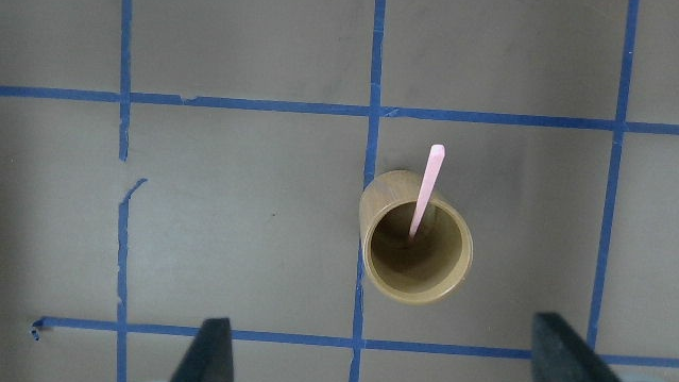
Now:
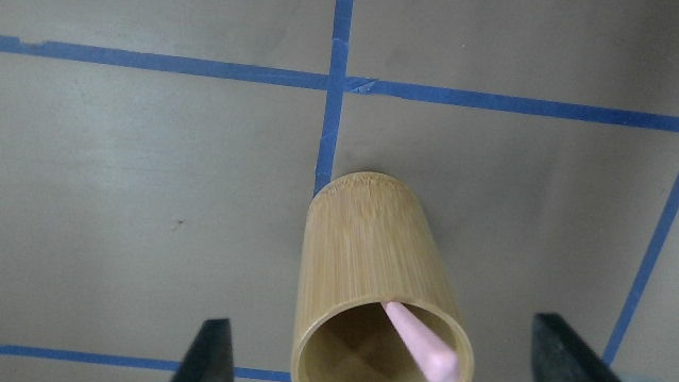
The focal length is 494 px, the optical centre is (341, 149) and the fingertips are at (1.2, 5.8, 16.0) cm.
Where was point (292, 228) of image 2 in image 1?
[350, 215]
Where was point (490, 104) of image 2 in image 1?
[474, 119]
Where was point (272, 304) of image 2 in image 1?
[337, 276]
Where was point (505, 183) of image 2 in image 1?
[492, 173]
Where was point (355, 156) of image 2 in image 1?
[389, 160]
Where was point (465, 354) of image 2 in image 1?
[468, 245]
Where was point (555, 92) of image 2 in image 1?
[514, 108]
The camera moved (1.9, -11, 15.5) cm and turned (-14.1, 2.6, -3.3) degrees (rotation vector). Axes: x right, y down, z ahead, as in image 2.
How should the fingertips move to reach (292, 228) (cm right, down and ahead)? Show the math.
Match in image 1: (350, 215)
Lens distortion: small
With the camera's turn undone = (350, 215) rotated by (14.1, -2.6, 3.3) degrees = (327, 93)
Disparity in y = 93 - 228 = -135 px
Pixels from centre = 93 - 149 = -56 px
Depth = (focal length × move down - pixels from centre × move ahead) / disparity = (494 × (-11) - (-56) × 15.5) / (-135) = (-5434 - (-868)) / (-135) = -4566 / (-135) = 33.8 cm
Right of the camera = (x - centre x) × depth / focal length = (292 - 341) × 33.8 / 494 = -3.4 cm
Down from the camera = (y - centre y) × depth / focal length = (228 - 149) × 33.8 / 494 = 5.4 cm
Offset = (right, down, depth) - fingertips = (-3.4, 5.4, 33.8) - (1.2, 5.8, 16.0) = (-4.6, -0.4, 17.8) cm
Between the fingers? no
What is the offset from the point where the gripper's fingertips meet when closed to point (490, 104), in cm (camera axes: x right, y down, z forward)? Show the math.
Match in image 1: (474, 119)
Lens distortion: small
With the camera's turn undone = (474, 119) rotated by (14.1, -2.6, 3.3) degrees = (461, 1)
Disparity in y = 1 - 104 = -103 px
Pixels from centre = 1 - 149 = -148 px
Depth = (focal length × move down - pixels from centre × move ahead) / disparity = (494 × (-11) - (-148) × 15.5) / (-103) = (-5434 - (-2294)) / (-103) = -3140 / (-103) = 30.5 cm
Right of the camera = (x - centre x) × depth / focal length = (490 - 341) × 30.5 / 494 = 9.2 cm
Down from the camera = (y - centre y) × depth / focal length = (104 - 149) × 30.5 / 494 = -2.8 cm
Offset = (right, down, depth) - fingertips = (9.2, -2.8, 30.5) - (1.2, 5.8, 16.0) = (8.0, -8.6, 14.5) cm
Between the fingers? no
